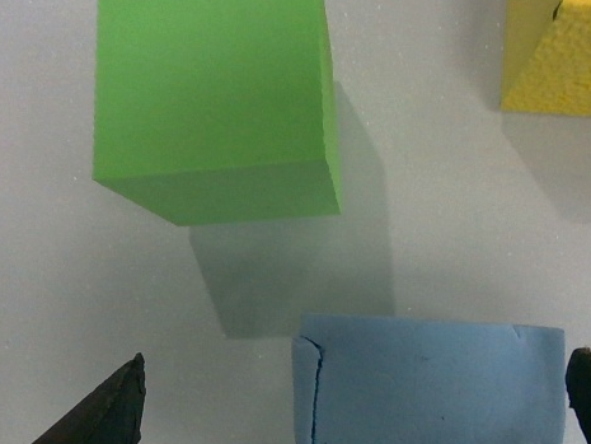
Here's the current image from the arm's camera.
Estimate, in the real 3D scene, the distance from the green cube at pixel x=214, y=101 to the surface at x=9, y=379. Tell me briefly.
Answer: Around 144 mm.
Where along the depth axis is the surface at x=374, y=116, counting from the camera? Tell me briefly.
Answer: About 198 mm from the camera.
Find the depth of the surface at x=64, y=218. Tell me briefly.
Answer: 207 mm from the camera.
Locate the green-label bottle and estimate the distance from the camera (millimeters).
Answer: I can't spot any green-label bottle.
